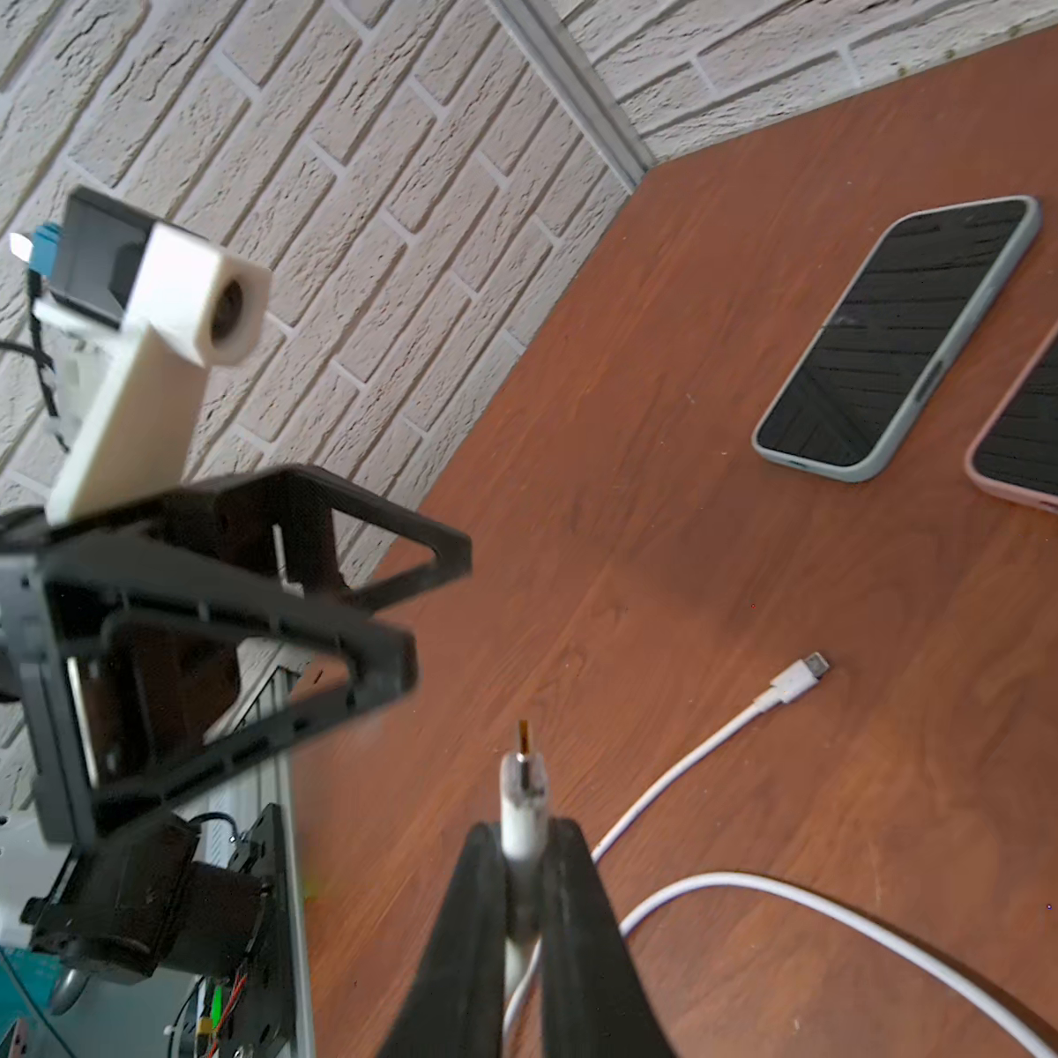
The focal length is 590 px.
At full length, the phone at (849, 402) measures close to 0.156m.
